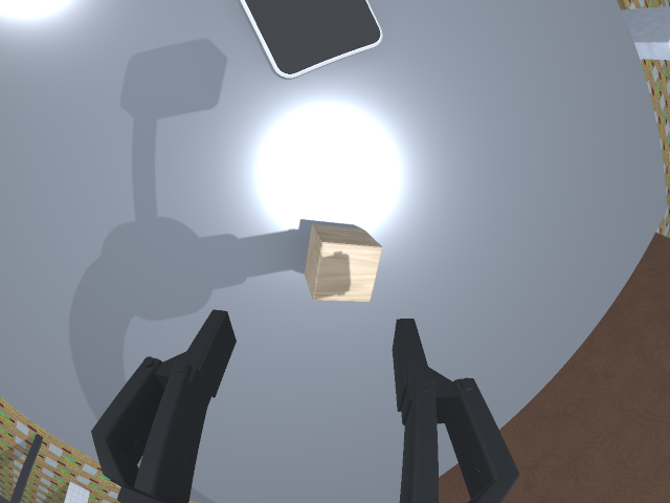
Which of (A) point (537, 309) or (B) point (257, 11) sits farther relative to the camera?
(A) point (537, 309)

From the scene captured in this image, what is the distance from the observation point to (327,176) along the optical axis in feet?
0.629

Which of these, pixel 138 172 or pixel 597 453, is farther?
pixel 597 453

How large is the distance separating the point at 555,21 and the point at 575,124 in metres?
0.102

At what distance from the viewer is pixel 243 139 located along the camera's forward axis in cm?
17.2

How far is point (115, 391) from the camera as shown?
21.1 cm

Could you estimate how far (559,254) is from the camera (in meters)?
0.272

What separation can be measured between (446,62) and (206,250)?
20.5 cm

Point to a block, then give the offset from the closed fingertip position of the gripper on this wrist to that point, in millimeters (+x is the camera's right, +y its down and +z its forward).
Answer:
[341, 263], offset (15, -29, 41)

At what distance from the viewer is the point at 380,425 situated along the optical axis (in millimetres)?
297

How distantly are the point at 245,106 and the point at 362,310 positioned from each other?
0.165 metres

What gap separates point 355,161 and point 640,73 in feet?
1.380

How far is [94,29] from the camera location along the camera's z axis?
0.119m

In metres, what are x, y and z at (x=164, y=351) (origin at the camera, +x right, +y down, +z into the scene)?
(-0.132, 0.076, 0.209)

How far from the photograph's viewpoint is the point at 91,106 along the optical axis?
0.138m

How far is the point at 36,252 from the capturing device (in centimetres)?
15.6

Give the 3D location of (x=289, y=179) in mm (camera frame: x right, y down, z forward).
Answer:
(-28, -44, 187)

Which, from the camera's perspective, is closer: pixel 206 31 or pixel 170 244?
pixel 206 31
